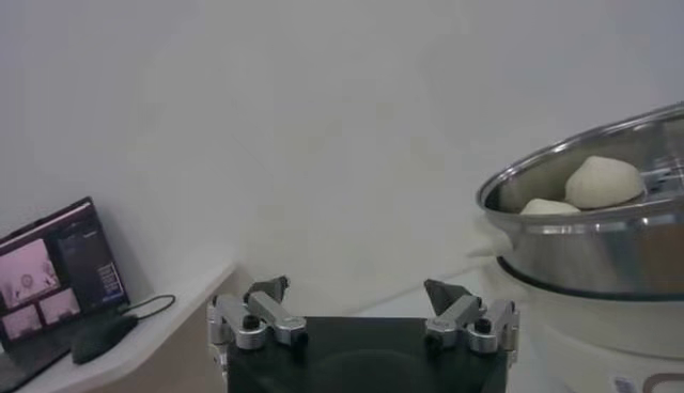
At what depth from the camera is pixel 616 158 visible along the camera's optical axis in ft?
1.439

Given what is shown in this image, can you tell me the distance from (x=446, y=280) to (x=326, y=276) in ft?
0.819

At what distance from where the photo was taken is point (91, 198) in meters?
0.794

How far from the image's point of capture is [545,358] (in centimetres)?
38.3

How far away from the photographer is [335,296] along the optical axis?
761mm

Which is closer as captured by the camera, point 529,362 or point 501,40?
point 529,362

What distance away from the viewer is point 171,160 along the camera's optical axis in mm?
755

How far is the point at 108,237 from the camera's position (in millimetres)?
806

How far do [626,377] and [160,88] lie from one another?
85.1 cm

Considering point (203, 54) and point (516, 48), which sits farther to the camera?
point (203, 54)

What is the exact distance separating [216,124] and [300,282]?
38.0cm

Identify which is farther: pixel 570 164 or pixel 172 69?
pixel 172 69

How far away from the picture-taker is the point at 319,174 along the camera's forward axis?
72.1 cm

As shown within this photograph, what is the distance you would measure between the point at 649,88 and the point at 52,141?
120.0 centimetres

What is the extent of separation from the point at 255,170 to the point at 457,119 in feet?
1.366

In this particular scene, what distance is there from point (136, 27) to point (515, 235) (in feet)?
2.628

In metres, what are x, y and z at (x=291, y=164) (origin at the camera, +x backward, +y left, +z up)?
(-0.724, 0.108, 0.068)

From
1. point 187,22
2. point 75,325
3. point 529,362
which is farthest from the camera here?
point 75,325

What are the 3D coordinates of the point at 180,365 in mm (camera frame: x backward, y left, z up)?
(-740, 347, -356)

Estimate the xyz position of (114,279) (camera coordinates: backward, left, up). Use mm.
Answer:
(-775, 509, -181)

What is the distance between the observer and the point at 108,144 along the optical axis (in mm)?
767

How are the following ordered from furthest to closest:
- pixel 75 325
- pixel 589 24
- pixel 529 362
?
pixel 75 325 → pixel 589 24 → pixel 529 362

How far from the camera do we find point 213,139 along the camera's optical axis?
735mm
